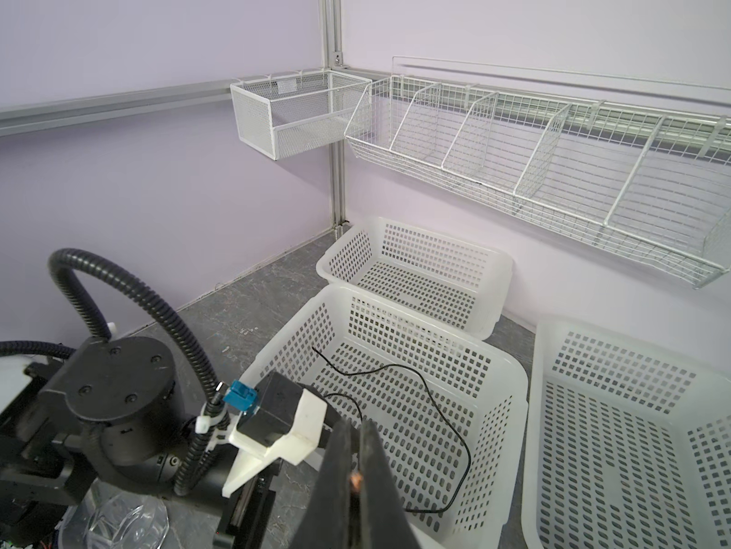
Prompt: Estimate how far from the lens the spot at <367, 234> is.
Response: 76.9 cm

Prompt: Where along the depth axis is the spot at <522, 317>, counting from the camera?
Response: 69.0 cm

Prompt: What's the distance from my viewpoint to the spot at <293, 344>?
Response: 50.3 cm

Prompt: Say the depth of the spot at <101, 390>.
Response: 18.5 cm

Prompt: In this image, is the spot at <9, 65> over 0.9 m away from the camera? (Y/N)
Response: N

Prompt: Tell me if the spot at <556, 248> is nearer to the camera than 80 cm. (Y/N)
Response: Y

